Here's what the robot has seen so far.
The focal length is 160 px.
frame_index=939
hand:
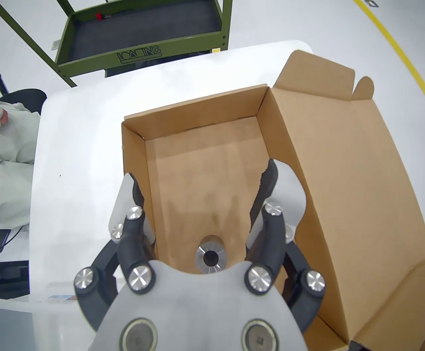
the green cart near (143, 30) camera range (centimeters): 62.3
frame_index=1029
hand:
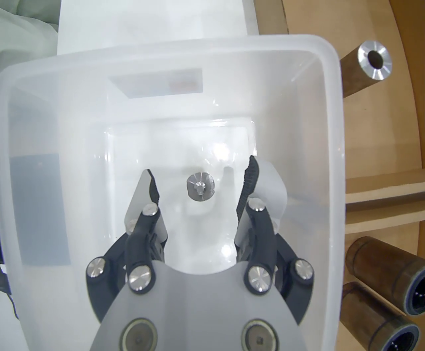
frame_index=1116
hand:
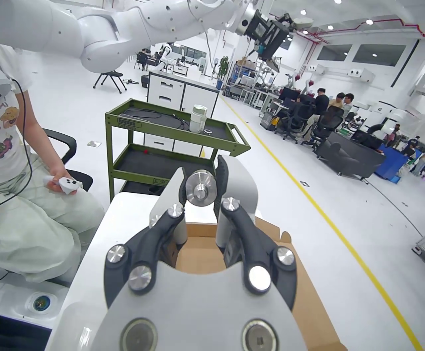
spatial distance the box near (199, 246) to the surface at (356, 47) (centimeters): 816.7
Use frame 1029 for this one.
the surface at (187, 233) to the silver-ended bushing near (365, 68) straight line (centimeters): 23.2
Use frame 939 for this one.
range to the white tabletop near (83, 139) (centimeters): 30.3
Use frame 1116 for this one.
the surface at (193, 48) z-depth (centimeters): 547.6
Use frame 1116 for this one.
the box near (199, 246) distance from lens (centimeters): 50.2
